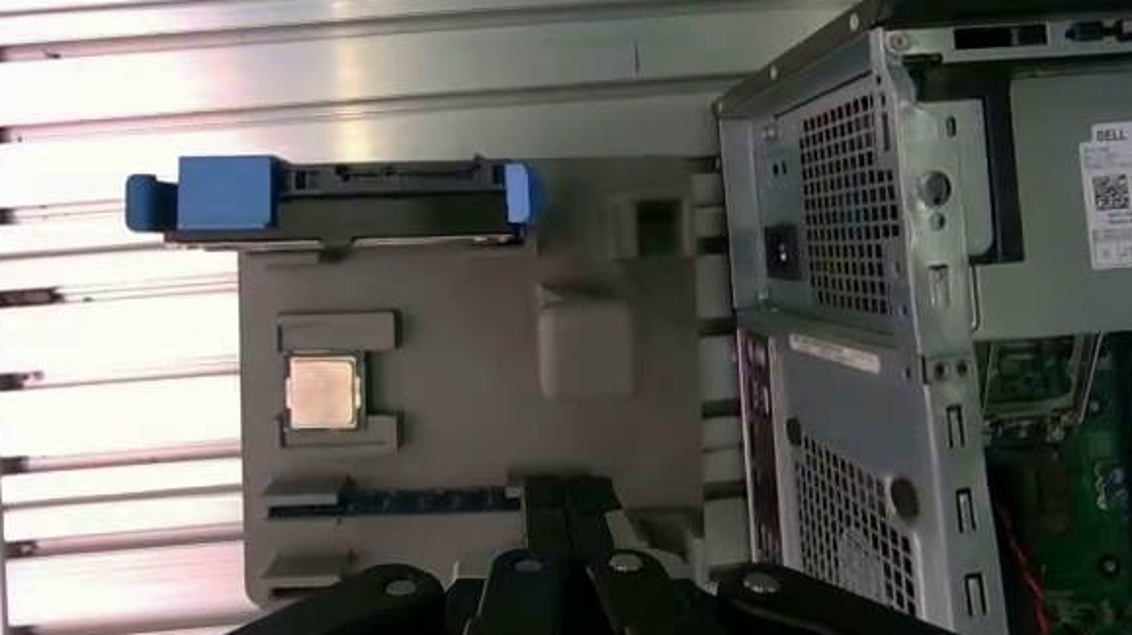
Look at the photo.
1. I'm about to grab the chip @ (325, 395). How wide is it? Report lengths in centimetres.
3.4
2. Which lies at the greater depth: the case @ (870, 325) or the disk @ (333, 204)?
case
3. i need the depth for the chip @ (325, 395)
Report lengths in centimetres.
35.3
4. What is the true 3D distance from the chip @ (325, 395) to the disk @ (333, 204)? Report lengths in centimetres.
16.0
